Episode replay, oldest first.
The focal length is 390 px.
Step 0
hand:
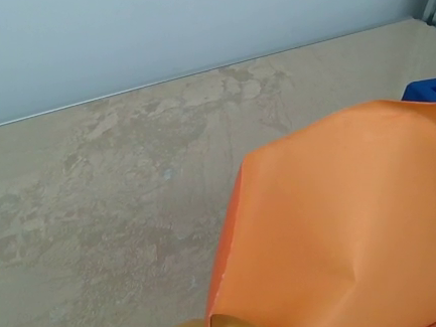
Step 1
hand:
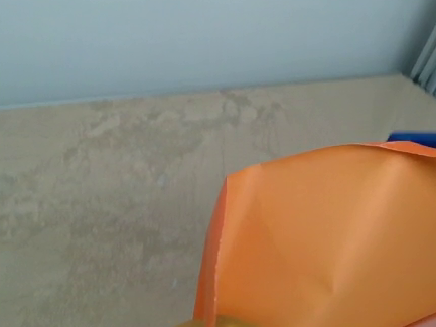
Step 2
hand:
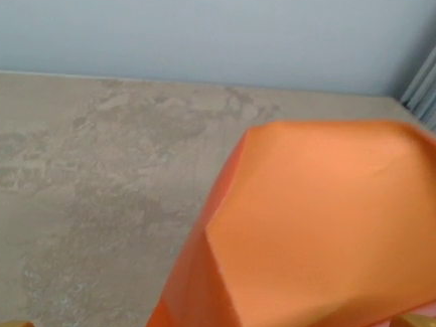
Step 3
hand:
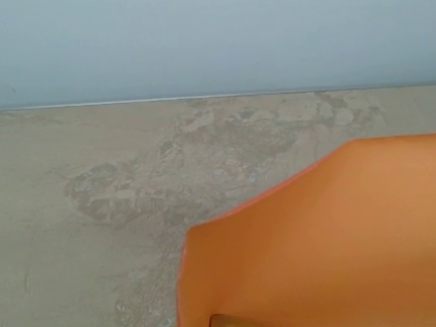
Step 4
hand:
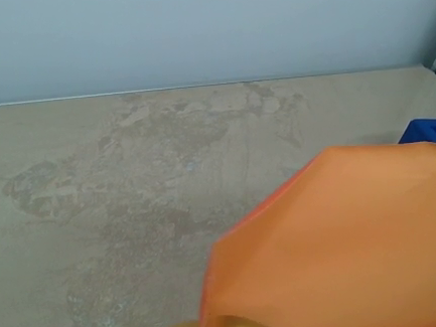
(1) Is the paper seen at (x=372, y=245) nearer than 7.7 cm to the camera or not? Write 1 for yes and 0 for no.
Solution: 0
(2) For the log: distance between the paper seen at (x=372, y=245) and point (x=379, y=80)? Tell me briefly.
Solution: I get 57.5 cm.
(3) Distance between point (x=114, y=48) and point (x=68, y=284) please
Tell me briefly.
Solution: Roughly 35.9 cm.
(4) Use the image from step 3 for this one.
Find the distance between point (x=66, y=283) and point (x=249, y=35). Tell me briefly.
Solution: roughly 40.5 cm
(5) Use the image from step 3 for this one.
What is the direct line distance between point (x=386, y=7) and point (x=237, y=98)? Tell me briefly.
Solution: It's about 25.8 cm.
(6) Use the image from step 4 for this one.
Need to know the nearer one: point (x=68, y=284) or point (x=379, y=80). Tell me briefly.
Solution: I'd say point (x=68, y=284).
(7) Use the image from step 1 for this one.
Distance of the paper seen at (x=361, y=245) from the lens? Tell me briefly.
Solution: Around 10.6 cm.
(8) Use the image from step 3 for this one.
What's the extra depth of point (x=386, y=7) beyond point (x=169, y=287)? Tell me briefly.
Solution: Around 28.5 cm, I think.
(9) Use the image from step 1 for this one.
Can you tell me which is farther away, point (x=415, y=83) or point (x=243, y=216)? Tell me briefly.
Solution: point (x=415, y=83)
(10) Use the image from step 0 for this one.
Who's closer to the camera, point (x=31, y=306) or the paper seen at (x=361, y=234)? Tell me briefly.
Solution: Pretty sure it's the paper seen at (x=361, y=234).
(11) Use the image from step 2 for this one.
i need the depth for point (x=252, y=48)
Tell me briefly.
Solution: I'd estimate 63.7 cm.
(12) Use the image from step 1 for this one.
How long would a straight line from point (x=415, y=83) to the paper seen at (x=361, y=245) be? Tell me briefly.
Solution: It comes to 72.8 cm.
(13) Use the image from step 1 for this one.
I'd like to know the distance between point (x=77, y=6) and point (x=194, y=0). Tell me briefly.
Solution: They're about 15.0 cm apart.
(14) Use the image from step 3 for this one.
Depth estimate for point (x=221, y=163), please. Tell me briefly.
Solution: Looks like 40.2 cm.
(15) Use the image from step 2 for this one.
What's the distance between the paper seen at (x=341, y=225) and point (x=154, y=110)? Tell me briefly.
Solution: About 38.0 cm.
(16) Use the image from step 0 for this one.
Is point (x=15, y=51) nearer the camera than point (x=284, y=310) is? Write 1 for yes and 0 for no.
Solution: 0
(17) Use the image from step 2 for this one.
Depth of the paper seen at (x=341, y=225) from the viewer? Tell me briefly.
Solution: Estimated at 11.3 cm.
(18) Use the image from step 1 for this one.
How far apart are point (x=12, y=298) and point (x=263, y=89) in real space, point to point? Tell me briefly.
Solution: About 41.6 cm apart.
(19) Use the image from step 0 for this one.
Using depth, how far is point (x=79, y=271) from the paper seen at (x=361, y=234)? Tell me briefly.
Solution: Best guess: 24.3 cm.
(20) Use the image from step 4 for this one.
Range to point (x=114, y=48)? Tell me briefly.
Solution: I'd say 54.4 cm.
